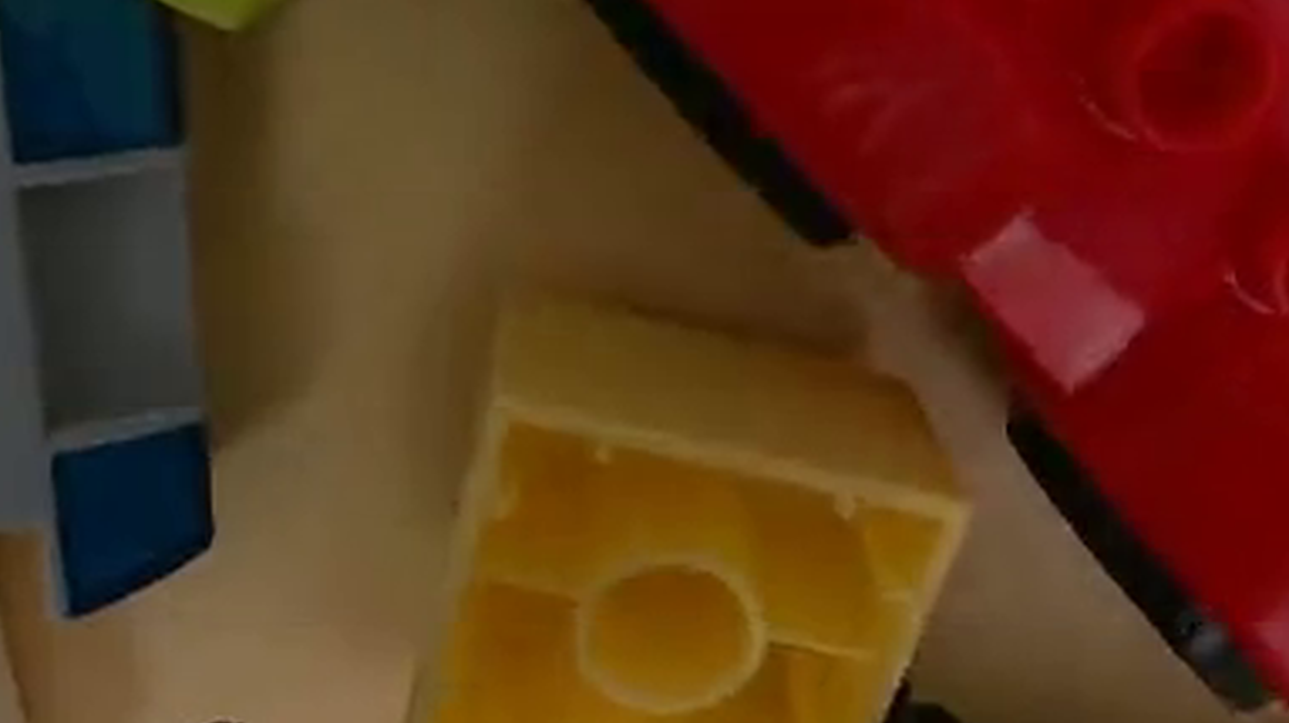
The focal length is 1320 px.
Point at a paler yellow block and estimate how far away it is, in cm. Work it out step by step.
Position in the image: (711, 526)
Opposite edges: (451, 616), (880, 716)
Apparent size = √((880 − 451)² + (716 − 616)²) = 441 px
True size ≈ 3.1 cm
Depth = focal length × true size ÷ apparent size = 1320 × 3.1 ÷ 441 = 9.3 cm
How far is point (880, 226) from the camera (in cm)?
7.5
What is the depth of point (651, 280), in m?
0.105
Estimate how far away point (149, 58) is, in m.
0.086
